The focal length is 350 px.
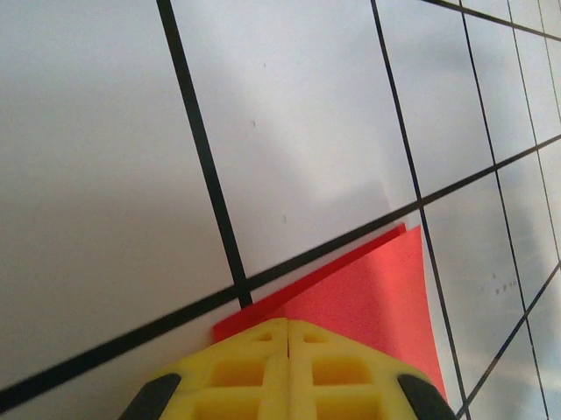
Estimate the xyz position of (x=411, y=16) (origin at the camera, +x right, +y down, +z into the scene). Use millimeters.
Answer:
(65, -97, 170)

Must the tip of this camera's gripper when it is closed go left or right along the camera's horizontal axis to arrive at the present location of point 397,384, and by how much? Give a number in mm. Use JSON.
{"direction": "right", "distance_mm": 20}

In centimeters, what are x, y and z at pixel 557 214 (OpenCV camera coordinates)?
(24.3, 0.2, 30.0)

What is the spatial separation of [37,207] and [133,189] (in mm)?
19

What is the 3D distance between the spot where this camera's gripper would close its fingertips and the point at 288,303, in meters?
0.012

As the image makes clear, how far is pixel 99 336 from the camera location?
7.1cm

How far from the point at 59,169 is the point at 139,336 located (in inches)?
1.55

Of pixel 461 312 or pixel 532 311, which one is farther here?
pixel 532 311

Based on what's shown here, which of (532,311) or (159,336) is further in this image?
(532,311)

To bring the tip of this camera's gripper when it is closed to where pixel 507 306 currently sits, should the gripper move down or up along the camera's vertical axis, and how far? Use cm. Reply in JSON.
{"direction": "down", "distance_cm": 2.3}

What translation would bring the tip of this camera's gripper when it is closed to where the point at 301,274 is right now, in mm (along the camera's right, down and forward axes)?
(6, -15, 14)

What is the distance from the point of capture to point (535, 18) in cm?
31.8

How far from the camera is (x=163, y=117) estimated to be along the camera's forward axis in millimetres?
85

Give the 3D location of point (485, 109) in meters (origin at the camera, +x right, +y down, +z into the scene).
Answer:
(0.131, -0.065, 0.218)

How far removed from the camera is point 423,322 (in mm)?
147

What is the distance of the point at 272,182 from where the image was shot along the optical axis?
0.341ft

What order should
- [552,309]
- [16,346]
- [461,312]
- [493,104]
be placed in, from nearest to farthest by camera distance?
[16,346], [461,312], [493,104], [552,309]

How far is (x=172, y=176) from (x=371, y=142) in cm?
8.4

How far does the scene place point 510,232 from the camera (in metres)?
0.225

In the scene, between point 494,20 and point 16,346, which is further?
point 494,20

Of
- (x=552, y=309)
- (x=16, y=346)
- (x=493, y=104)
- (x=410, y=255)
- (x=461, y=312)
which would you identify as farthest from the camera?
(x=552, y=309)

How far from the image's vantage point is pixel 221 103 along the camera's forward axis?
0.096 m

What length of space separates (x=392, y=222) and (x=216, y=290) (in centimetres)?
8.2

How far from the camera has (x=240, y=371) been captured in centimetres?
7.3

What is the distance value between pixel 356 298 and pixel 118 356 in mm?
77

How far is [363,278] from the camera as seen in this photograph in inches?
4.85

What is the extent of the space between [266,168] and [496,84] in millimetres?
217
